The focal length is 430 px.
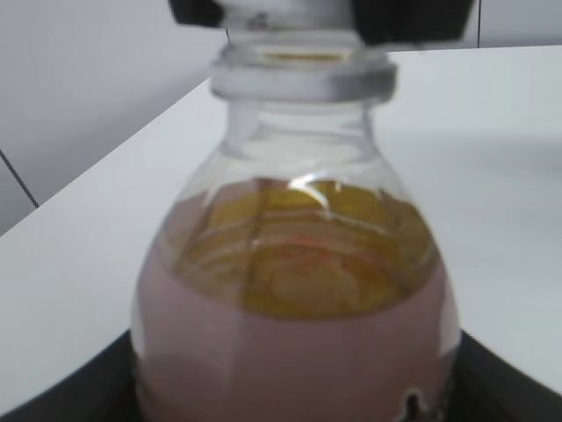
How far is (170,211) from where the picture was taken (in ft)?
1.307

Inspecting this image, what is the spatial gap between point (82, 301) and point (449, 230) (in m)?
0.268

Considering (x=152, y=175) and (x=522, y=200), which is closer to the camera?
(x=522, y=200)

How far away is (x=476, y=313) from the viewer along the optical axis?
0.248 metres

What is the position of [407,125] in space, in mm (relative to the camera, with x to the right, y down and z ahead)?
(127, -72, 437)

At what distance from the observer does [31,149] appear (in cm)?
51.8

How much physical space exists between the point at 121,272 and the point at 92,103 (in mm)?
326

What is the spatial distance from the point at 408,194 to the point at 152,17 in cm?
47.6

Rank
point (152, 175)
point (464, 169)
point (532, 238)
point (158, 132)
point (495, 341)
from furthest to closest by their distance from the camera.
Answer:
point (158, 132) → point (152, 175) → point (464, 169) → point (532, 238) → point (495, 341)

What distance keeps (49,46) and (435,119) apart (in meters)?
0.447

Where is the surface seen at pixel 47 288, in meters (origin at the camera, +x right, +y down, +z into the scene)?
(-0.180, 0.071, 0.337)

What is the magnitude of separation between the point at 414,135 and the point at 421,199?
0.100 m

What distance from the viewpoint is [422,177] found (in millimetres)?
362

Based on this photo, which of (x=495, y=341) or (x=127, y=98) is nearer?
(x=495, y=341)

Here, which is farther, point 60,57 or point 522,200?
point 60,57

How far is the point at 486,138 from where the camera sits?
38.9 cm

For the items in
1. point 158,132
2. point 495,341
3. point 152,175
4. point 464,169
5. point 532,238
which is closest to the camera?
point 495,341

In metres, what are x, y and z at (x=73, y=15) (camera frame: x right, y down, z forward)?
(-0.254, -0.221, 0.532)

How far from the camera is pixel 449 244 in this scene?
0.295m

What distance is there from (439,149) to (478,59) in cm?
20.9

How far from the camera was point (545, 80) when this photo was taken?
453 mm

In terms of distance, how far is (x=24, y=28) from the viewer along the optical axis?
0.488m

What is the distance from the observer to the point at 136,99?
0.634 m
